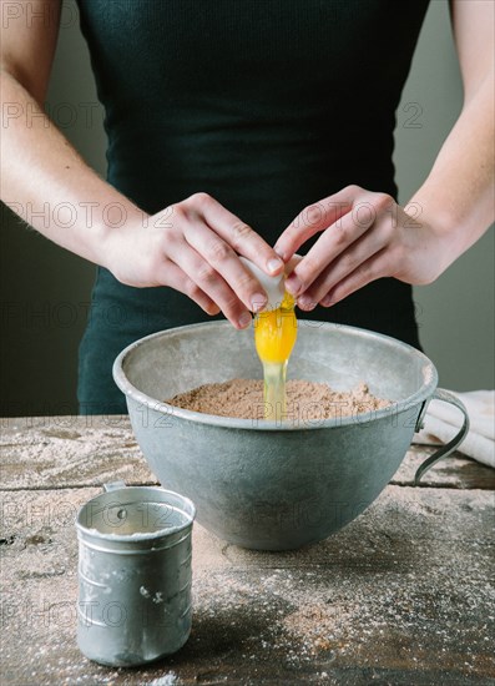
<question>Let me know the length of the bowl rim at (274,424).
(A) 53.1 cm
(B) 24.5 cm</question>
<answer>B</answer>
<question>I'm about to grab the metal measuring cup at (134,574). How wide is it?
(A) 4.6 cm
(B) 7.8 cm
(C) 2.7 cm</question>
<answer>B</answer>
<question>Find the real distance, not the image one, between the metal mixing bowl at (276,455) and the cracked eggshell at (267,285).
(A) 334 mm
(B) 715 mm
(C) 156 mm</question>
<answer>C</answer>
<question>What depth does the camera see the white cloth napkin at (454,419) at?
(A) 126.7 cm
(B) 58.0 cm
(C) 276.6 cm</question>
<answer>A</answer>
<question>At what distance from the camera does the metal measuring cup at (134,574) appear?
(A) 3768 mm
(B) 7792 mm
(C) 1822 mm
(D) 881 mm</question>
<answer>D</answer>
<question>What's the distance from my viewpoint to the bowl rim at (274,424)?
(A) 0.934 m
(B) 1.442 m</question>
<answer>A</answer>
